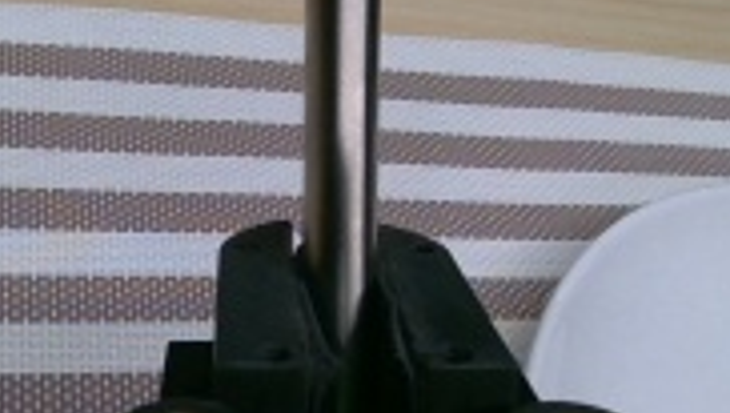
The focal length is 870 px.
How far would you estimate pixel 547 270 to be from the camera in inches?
8.60

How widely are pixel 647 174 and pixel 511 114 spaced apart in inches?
1.62

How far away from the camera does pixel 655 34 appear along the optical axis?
0.296 meters

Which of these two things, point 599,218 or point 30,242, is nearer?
point 30,242

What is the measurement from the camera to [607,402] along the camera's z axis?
18.8 cm

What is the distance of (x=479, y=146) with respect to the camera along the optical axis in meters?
0.238

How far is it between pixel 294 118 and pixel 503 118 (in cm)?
6.1

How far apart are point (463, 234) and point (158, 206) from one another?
74mm

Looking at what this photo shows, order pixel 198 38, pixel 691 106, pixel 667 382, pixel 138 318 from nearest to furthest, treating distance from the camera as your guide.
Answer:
pixel 138 318 → pixel 667 382 → pixel 198 38 → pixel 691 106

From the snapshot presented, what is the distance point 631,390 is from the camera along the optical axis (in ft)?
0.638

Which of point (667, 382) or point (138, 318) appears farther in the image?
point (667, 382)

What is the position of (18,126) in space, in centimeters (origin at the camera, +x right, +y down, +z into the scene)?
(-8.0, -1.9, 19.3)

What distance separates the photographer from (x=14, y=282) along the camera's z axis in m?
0.169

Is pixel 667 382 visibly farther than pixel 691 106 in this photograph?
No

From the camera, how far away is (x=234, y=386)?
7.7 centimetres

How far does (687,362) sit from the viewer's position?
0.206m

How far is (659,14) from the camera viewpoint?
0.305 meters

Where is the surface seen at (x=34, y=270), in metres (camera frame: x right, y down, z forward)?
(-0.068, 0.013, 0.172)

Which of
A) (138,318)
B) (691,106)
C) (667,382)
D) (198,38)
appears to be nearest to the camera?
(138,318)

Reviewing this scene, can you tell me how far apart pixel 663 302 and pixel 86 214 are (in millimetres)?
133

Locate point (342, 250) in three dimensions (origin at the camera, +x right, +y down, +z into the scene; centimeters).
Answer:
(-0.3, 0.5, 9.2)

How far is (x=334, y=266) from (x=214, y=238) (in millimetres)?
105
